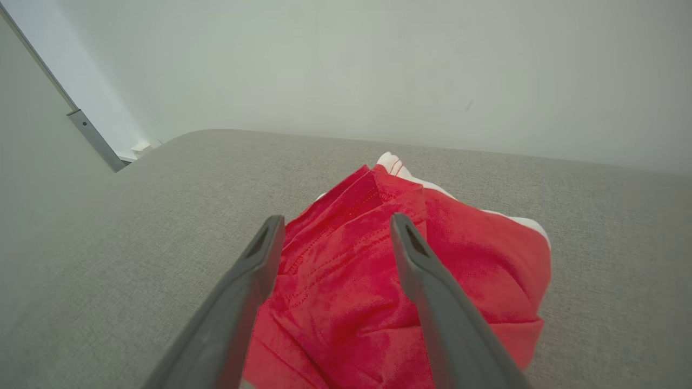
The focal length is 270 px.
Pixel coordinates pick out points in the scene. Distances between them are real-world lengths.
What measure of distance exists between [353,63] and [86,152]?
834 millimetres

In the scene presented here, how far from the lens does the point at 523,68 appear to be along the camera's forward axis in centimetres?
37.7

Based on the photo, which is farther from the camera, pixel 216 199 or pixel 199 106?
pixel 199 106

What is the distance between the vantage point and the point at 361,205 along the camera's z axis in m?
0.18

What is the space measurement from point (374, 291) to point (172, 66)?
0.83 m

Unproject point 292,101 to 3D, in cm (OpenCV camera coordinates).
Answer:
(-11.6, -25.0, 58.5)

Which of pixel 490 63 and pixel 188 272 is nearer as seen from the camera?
pixel 188 272

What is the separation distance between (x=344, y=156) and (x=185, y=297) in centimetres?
24.7

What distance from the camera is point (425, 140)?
50.7cm

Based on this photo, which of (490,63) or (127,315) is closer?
(127,315)

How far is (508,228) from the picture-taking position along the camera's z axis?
156 millimetres

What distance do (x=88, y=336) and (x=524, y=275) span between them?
0.33 m

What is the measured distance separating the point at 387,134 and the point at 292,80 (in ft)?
0.75

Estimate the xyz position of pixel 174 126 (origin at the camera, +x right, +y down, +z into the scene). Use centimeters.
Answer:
(-53.9, -28.0, 83.1)

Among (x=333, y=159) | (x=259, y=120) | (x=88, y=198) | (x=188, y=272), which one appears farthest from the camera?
(x=259, y=120)

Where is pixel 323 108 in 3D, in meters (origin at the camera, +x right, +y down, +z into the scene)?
(-0.046, -0.225, 0.564)

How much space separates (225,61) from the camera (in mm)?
595

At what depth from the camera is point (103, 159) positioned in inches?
31.76

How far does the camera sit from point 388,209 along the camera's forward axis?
0.521 ft

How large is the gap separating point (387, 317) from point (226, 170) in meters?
0.34

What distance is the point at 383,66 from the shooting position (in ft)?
1.51

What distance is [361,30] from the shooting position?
44.0 cm

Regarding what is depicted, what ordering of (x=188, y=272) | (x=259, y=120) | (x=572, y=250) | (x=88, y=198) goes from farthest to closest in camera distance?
1. (x=259, y=120)
2. (x=88, y=198)
3. (x=188, y=272)
4. (x=572, y=250)
